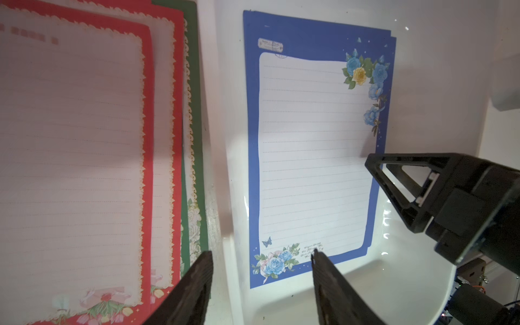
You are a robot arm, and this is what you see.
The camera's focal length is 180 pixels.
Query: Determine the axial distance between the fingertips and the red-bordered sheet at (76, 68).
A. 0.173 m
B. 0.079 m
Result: B. 0.079 m
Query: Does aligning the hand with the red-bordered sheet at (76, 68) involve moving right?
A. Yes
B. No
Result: B. No
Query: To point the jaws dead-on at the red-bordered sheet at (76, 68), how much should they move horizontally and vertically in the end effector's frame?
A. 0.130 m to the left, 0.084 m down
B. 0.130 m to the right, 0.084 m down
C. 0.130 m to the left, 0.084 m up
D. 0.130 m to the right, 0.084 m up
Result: C. 0.130 m to the left, 0.084 m up
